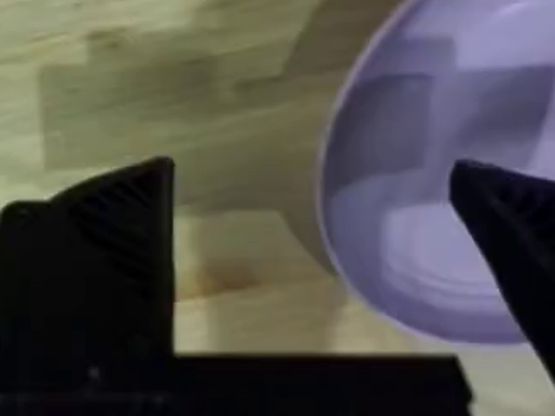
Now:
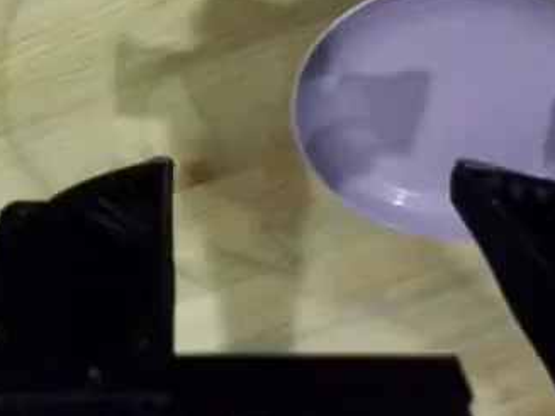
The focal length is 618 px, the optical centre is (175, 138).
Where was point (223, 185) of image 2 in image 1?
[269, 299]
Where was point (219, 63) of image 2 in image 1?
[321, 89]
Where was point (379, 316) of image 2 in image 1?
out of view
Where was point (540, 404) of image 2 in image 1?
out of view
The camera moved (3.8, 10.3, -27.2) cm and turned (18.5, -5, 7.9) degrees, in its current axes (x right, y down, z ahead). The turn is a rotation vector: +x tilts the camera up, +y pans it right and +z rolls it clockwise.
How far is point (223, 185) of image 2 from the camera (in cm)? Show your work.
In image 1: (269, 299)
Lens distortion: small
Without the rotation = (269, 299) rotated by (-18.5, 5, -7.9) degrees = (385, 524)
Disparity in y = 524 - 185 = 339 px
Pixels from centre = 524 - 138 = 386 px
Depth = (focal length · move down - pixels from centre · move ahead) / disparity = (618 · 10.3 - 386 · (-27.2)) / 339 = (6365.4 - (-10499.2)) / 339 = 16864.6 / 339 = 49.7 cm
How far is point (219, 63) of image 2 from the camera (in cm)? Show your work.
In image 1: (321, 89)
Lens distortion: small
Without the rotation = (321, 89) rotated by (-18.5, 5, -7.9) degrees = (389, 268)
Disparity in y = 268 - 63 = 205 px
Pixels from centre = 268 - 138 = 130 px
Depth = (focal length · move down - pixels from centre · move ahead) / disparity = (618 · 10.3 - 130 · (-27.2)) / 205 = (6365.4 - (-3536)) / 205 = 9901.4 / 205 = 48.3 cm
